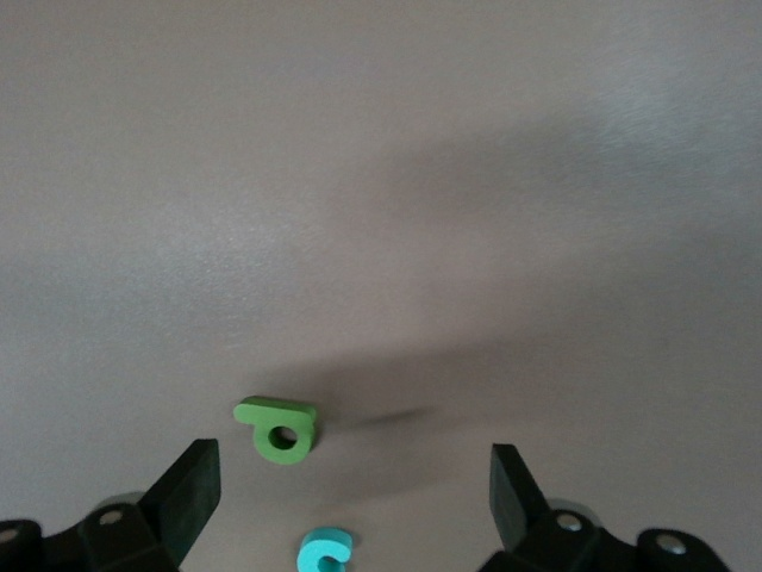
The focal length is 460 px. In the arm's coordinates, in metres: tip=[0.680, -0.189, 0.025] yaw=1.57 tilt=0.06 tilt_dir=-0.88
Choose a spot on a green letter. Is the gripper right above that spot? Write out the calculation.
Green letter: pixel (280, 427)
Where the gripper would land: (363, 430)
Gap right in the image ≈ -0.035 m
Gap up in the image ≈ 0.002 m
Image right, in the arm's axes = (cos(yaw), sin(yaw)) = (cos(1.57), sin(1.57)) = (0.001, 1.000)
Image up, in the arm's axes = (-sin(yaw), cos(yaw)) = (-1.000, 0.001)
Move = gap right · image right + gap up · image up = -0.035 · (0.001, 1.000) + 0.002 · (-1.000, 0.001) = (-0.002, -0.035) m
Goal = tip + move = (0.680, -0.189) + (-0.002, -0.035) = (0.678, -0.224) m
Distance to move = √((-0.002)² + (-0.035)²) = 0.035 m
Lined up (within 0.02 m)? 0.035 ≥ 0.02, so no
